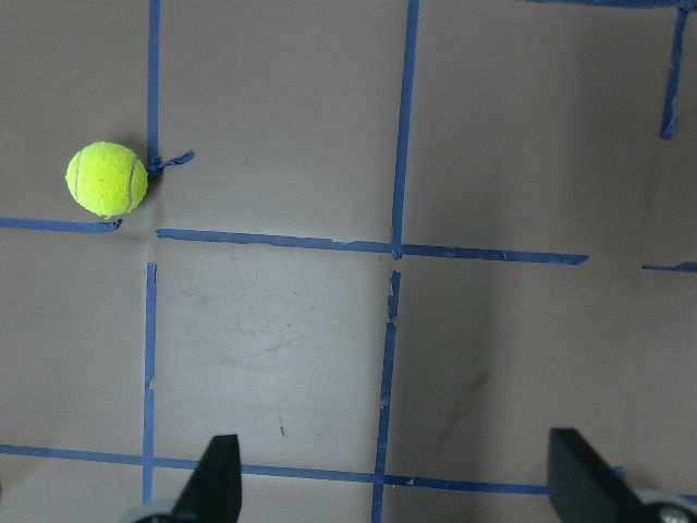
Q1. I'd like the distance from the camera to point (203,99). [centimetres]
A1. about 47.7 centimetres

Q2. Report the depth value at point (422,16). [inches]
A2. about 18.2 inches

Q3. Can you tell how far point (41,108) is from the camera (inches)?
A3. about 19.0 inches

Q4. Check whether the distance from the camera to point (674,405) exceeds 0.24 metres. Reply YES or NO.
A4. YES

